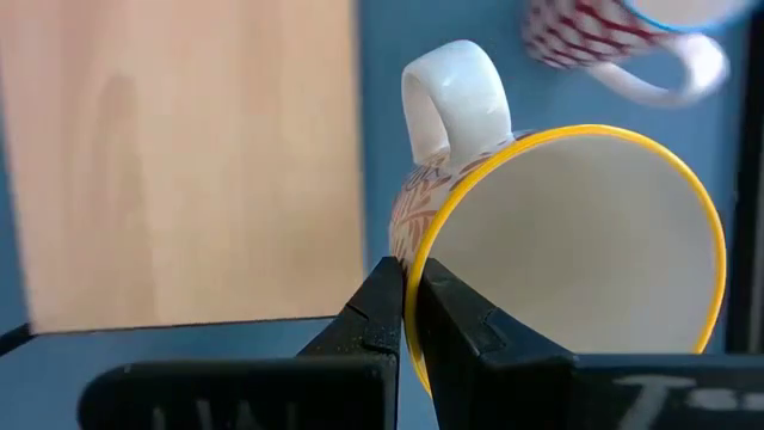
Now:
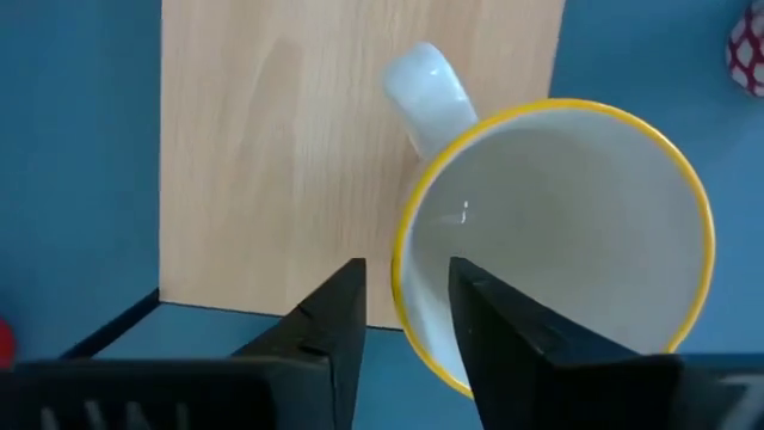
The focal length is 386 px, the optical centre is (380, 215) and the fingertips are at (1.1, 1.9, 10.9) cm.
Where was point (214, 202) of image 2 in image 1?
[76, 232]
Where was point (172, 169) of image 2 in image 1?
[30, 206]
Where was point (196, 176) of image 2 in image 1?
[55, 210]
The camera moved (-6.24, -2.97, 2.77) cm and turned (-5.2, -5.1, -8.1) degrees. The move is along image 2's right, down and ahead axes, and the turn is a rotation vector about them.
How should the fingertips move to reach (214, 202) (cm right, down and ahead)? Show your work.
In image 1: (76, 232)
Lens distortion: small
Without the rotation = (76, 232) rotated by (5.2, 5.1, 8.1) degrees = (130, 159)
Shift in x = 130 - 214 = -84 px
Pixels from centre = 130 - 380 = -250 px
Depth = (focal length * move right - pixels from centre * move ahead) / shift = (386 * (-6.24) - (-250) * 2.77) / (-84) = (-2408.64 - (-692.5)) / (-84) = -1716.14 / (-84) = 20.4 cm
Right of the camera = (x - centre x) * depth / focal length = (214 - 380) * 20.4 / 386 = -8.8 cm
Down from the camera = (y - centre y) * depth / focal length = (202 - 215) * 20.4 / 386 = -0.7 cm
Offset = (right, down, depth) - fingertips = (-8.8, -0.7, 20.4) - (1.1, 1.9, 10.9) = (-9.9, -2.6, 9.5) cm
Between the fingers? no
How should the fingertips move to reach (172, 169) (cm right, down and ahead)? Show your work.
In image 1: (30, 206)
Lens distortion: small
Without the rotation = (30, 206) rotated by (5.2, 5.1, 8.1) degrees = (91, 129)
Shift in x = 91 - 172 = -81 px
Pixels from centre = 91 - 380 = -289 px
Depth = (focal length * move right - pixels from centre * move ahead) / shift = (386 * (-6.24) - (-289) * 2.77) / (-81) = (-2408.64 - (-800.53)) / (-81) = -1608.11 / (-81) = 19.9 cm
Right of the camera = (x - centre x) * depth / focal length = (172 - 380) * 19.9 / 386 = -10.7 cm
Down from the camera = (y - centre y) * depth / focal length = (169 - 215) * 19.9 / 386 = -2.4 cm
Offset = (right, down, depth) - fingertips = (-10.7, -2.4, 19.9) - (1.1, 1.9, 10.9) = (-11.8, -4.3, 9.0) cm
Between the fingers? no
